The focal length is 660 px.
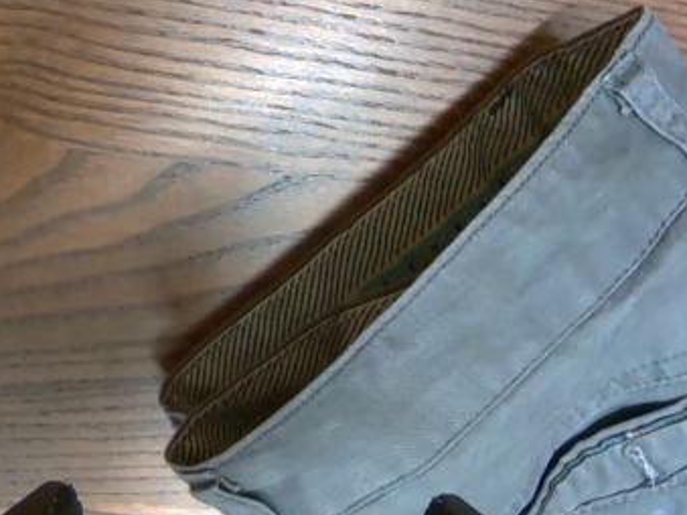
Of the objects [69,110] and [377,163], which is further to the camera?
[377,163]

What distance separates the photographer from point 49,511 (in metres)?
0.077

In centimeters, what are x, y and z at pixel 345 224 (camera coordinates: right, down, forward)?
(0.0, -1.1, 21.4)

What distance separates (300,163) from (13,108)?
8.6cm

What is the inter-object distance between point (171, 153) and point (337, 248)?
59 mm

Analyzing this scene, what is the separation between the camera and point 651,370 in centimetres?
23.8

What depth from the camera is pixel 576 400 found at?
229mm

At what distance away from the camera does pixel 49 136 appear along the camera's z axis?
18.3 cm

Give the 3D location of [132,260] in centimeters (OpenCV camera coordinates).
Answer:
(-6.6, 0.1, 19.8)

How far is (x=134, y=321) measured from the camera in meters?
0.203

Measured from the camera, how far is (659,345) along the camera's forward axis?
0.235m

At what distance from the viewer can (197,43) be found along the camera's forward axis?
189 mm

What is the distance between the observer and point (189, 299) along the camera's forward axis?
20.6 cm

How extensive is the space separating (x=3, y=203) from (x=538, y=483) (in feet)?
0.660

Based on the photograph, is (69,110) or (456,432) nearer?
(69,110)

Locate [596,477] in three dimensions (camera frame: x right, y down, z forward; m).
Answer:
(0.090, 0.080, 0.247)

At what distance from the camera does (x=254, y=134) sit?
0.199m

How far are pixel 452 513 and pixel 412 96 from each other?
0.149m

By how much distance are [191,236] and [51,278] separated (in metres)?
0.045

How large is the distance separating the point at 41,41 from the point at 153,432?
127mm
